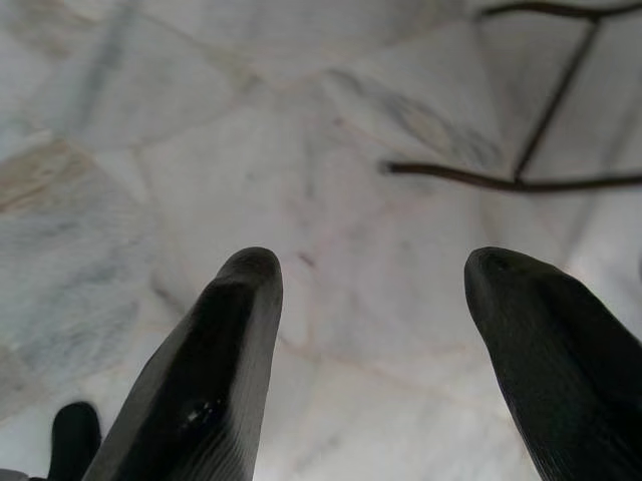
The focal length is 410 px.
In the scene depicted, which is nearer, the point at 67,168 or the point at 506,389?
the point at 506,389

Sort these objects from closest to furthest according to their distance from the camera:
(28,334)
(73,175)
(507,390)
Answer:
1. (507,390)
2. (28,334)
3. (73,175)

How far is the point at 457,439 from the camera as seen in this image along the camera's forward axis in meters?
0.67

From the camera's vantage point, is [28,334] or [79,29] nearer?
[28,334]

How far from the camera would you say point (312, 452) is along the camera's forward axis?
0.66 meters

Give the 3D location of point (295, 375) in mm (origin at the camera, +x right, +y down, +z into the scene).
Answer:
(-44, 231, 688)

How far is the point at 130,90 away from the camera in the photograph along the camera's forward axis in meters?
0.85

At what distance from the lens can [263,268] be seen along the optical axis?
0.09 m

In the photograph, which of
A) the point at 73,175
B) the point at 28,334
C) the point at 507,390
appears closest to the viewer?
the point at 507,390

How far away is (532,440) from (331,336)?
0.65 meters

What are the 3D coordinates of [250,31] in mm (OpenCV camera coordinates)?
(-155, -452, 874)

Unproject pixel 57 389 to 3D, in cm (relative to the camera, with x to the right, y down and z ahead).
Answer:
(-43.9, 25.0, 67.2)

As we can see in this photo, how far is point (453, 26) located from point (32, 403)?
109.2cm

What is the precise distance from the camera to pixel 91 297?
71.0 cm

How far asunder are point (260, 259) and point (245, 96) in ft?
2.71

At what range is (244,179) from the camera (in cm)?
80.7

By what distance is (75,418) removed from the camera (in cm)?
65.2

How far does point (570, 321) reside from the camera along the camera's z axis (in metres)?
0.06

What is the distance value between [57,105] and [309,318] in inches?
27.20

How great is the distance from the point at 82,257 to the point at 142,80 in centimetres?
39.3

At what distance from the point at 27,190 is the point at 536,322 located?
958 mm

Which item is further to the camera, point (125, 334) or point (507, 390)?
point (125, 334)

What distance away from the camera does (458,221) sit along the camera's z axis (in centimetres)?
80.2
